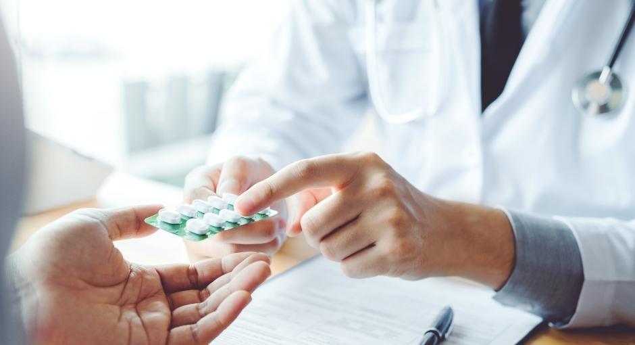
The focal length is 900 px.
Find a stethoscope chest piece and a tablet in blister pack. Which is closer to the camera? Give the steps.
Stethoscope chest piece: pixel (598, 94), depth ≈ 74.0 cm
Tablet in blister pack: pixel (205, 217), depth ≈ 59.4 cm
Depths: 59.4 < 74.0
Closer: tablet in blister pack
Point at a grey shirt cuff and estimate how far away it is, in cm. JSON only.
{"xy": [544, 268], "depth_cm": 66.3}
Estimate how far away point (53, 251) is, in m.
0.55
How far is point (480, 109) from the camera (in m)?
0.80
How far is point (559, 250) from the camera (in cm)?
66.6
